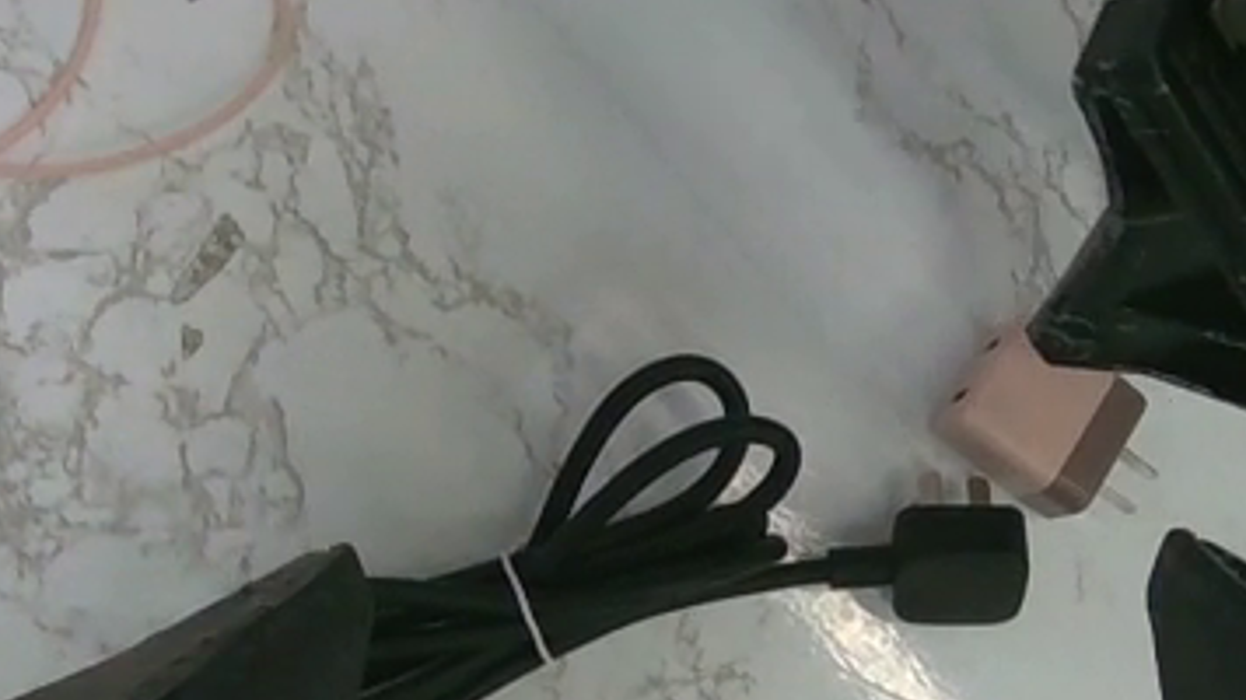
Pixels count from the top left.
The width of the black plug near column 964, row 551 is 3.5 centimetres.
